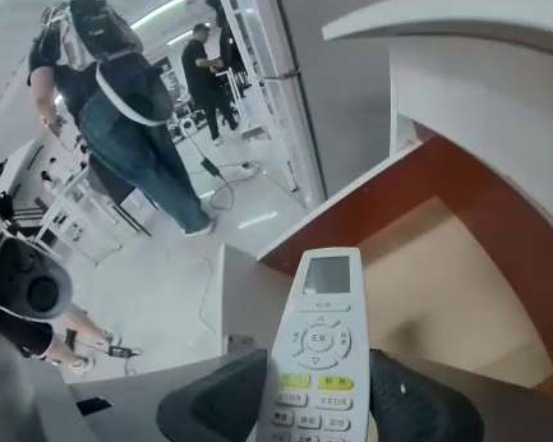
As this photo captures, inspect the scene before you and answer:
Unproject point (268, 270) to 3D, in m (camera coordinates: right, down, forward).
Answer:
(-0.012, 0.070, 0.276)

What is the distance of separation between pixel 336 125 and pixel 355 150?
0.110m

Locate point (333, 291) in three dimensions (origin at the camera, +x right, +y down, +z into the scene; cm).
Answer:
(3.1, 3.9, 9.9)

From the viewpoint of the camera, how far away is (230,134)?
2.560 metres

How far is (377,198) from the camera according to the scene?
214 mm

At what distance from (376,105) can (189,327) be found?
4.057ft

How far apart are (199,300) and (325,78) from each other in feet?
3.615

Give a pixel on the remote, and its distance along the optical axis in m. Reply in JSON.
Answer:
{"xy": [321, 318], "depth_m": 0.091}

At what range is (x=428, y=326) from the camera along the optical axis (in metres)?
0.144

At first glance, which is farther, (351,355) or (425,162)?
(425,162)

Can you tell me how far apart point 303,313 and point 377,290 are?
16.2cm

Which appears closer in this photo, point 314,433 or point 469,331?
point 314,433

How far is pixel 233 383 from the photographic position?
6.0cm

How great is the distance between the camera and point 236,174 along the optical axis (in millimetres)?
1738

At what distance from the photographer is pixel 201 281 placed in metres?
1.084

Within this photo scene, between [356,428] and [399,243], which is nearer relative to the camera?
[356,428]

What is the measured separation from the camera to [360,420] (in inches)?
1.90

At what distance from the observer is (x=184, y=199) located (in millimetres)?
1229
